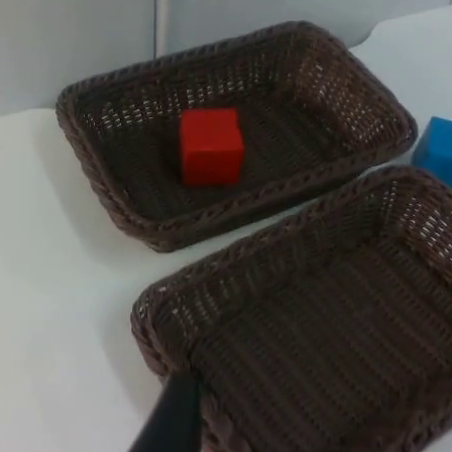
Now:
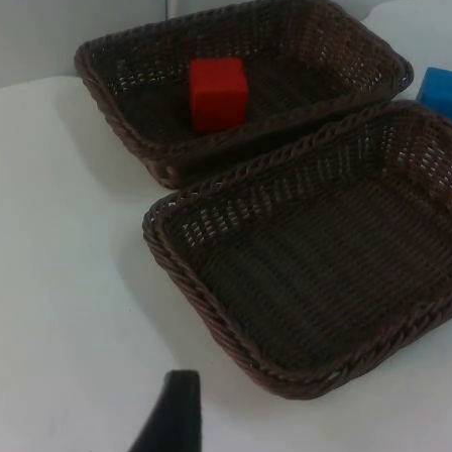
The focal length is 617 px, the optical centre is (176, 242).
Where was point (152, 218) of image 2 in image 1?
[142, 313]
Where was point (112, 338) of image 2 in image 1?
[99, 432]
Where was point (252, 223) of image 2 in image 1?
[246, 299]
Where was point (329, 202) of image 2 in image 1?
[325, 272]
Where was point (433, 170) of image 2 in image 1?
[433, 240]
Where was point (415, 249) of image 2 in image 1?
[412, 330]
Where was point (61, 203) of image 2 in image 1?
[43, 266]
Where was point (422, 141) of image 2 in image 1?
[423, 210]
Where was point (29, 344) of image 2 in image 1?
[12, 440]
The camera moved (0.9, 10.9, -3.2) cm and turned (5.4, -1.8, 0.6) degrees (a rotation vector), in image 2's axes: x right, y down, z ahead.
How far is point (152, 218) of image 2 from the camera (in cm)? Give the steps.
Match in image 1: (142, 313)
Lens distortion: small
Corrected for the turn = (142, 313) rotated by (-5.4, 1.8, -0.6) degrees = (162, 373)
Parallax in y = 373 - 218 = 155 px
Pixels from centre = 373 - 242 = 131 px
Depth = (focal length * move down - pixels from centre * move ahead) / parallax = (617 * 10.9 - 131 * (-3.2)) / 155 = (6725.3 - (-419.2)) / 155 = 7144.5 / 155 = 46.1 cm
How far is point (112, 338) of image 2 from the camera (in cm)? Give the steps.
Match in image 1: (99, 432)
Lens distortion: small
Corrected for the turn = (99, 432) rotated by (-5.4, 1.8, -0.6) degrees = (119, 498)
Parallax in y = 498 - 338 = 160 px
Pixels from centre = 498 - 242 = 256 px
Depth = (focal length * move down - pixels from centre * move ahead) / parallax = (617 * 10.9 - 256 * (-3.2)) / 160 = (6725.3 - (-819.2)) / 160 = 7544.5 / 160 = 47.2 cm
